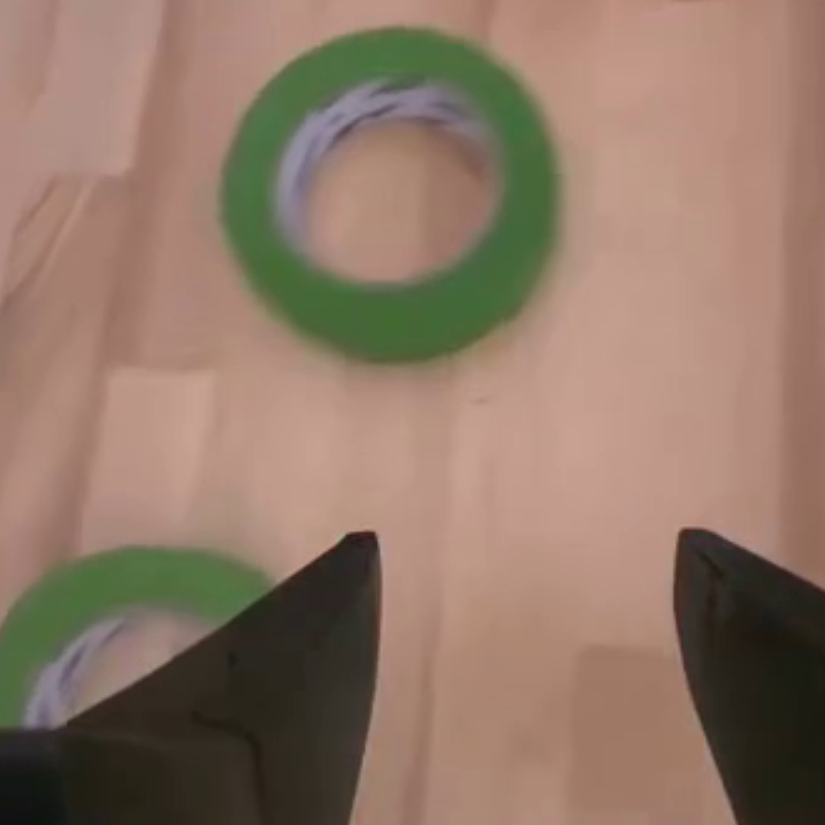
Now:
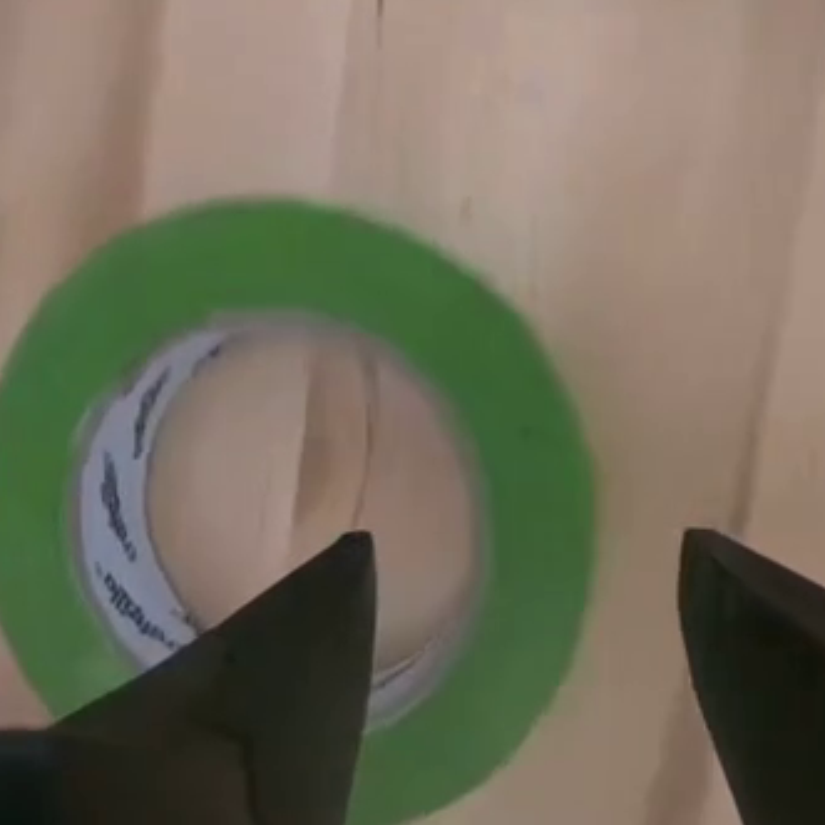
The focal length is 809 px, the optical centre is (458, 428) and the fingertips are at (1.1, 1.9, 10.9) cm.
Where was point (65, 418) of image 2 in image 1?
[20, 675]
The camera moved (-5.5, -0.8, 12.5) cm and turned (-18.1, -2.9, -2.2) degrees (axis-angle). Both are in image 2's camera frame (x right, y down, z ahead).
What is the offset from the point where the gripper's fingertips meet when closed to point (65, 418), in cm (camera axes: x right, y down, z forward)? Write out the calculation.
Match in image 1: (20, 675)
Lens distortion: small, but there's too little parallax to triangulate reliably
Depth ≈ 15.0 cm
Right of the camera = (x - centre x) × depth / focal length = (65 - 458) × 15.0 / 809 = -7.3 cm
Down from the camera = (y - centre y) × depth / focal length = (418 - 428) × 15.0 / 809 = -0.2 cm
From the fingertips = (right, down, depth) - fingertips = (-7.3, -0.2, 15.0) - (1.1, 1.9, 10.9) = (-8.4, -2.1, 4.1) cm
Between the fingers? no
